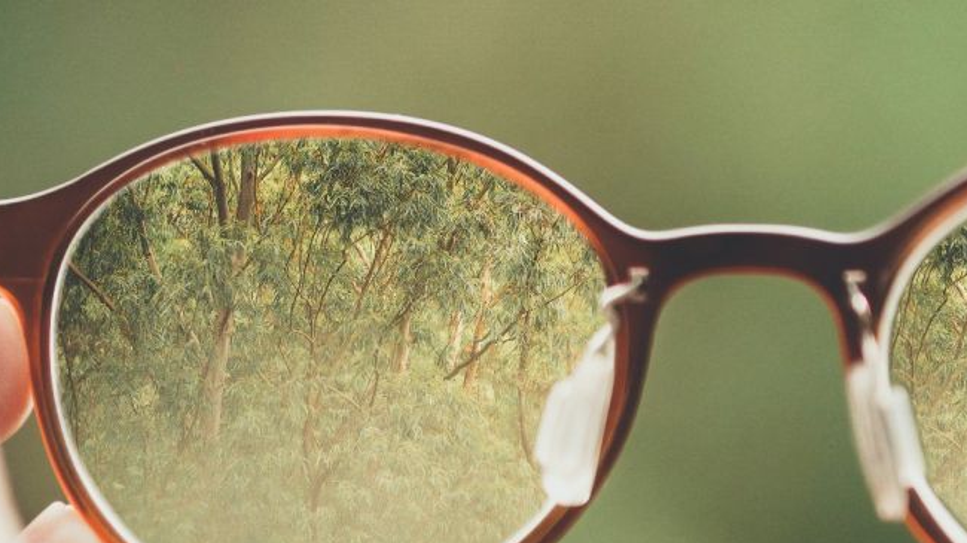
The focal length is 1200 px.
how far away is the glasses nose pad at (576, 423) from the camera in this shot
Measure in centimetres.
About 10.0 centimetres from the camera.
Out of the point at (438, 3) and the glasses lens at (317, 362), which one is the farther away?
the point at (438, 3)
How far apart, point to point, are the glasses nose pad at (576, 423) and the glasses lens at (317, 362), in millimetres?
About 25 millimetres apart.
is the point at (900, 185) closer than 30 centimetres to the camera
Yes.
